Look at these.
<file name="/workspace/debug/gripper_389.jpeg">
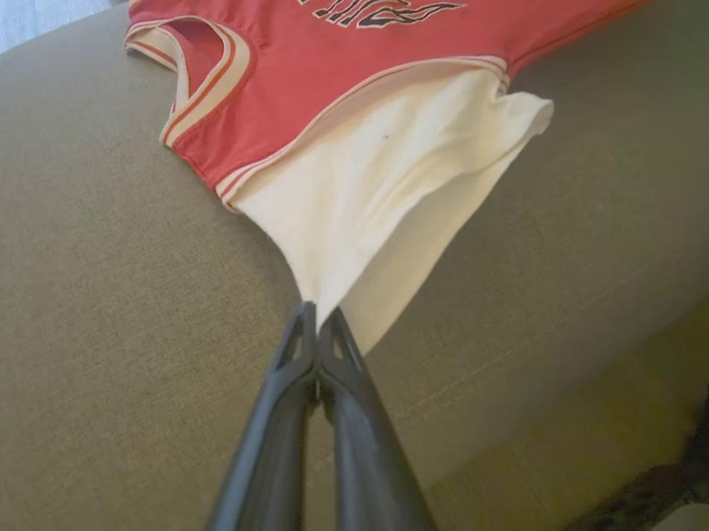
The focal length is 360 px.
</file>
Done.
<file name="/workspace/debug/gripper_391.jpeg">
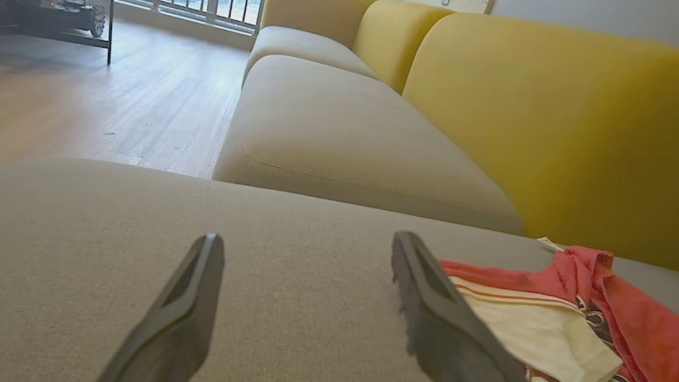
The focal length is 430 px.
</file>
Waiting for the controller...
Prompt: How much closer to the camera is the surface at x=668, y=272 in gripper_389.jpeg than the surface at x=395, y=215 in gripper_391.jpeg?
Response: 12.0 inches

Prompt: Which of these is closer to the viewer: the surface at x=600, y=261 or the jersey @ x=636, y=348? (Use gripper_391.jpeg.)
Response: The jersey @ x=636, y=348

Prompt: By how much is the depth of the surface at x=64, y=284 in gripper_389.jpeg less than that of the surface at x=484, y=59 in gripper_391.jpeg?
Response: 40.3 inches

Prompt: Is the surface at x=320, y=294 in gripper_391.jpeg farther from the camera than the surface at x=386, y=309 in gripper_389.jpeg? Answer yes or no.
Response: Yes

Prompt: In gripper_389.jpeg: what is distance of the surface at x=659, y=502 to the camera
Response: 14.4 inches

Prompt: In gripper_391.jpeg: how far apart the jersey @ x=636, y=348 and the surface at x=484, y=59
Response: 38.6 inches

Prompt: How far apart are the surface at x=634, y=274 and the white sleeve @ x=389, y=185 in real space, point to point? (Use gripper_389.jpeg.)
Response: 6.9 inches

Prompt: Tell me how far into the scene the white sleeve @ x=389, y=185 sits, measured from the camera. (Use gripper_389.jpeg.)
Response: 5.5 inches

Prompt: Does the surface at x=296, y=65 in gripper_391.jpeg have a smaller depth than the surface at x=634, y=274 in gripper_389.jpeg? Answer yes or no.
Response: No

